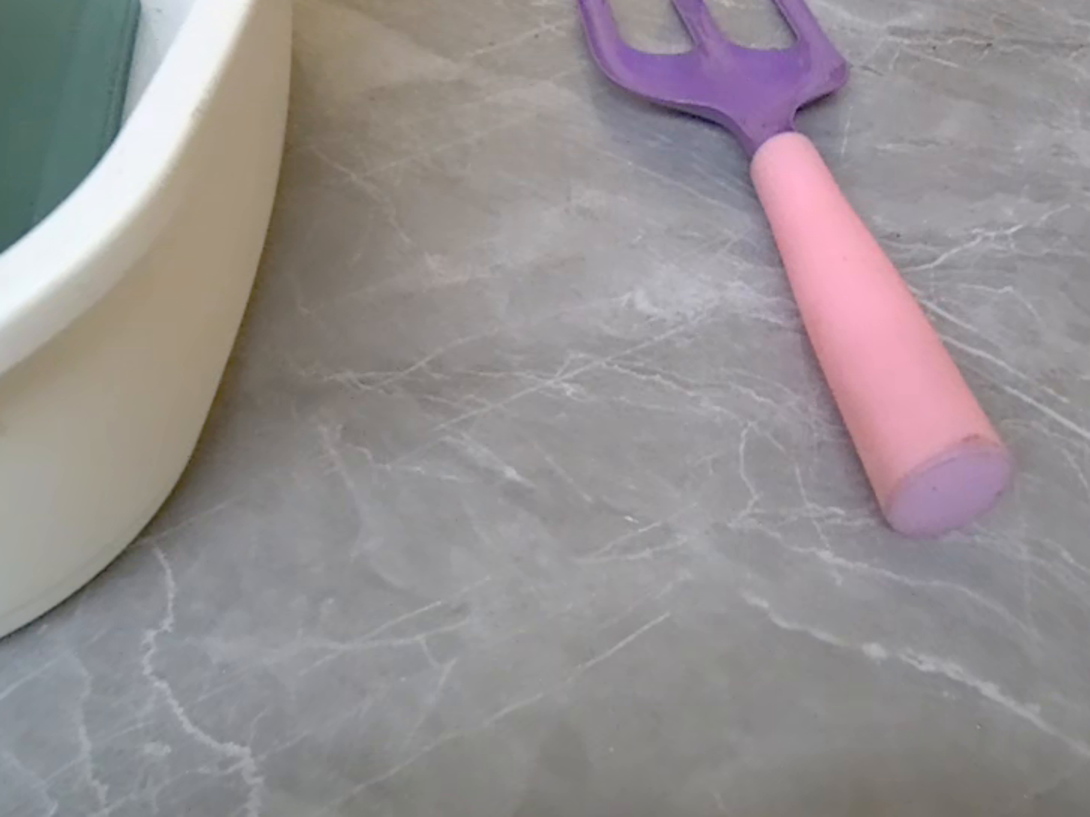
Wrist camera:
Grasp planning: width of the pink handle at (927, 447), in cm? about 2.3 cm
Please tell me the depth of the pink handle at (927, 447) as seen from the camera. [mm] about 191 mm
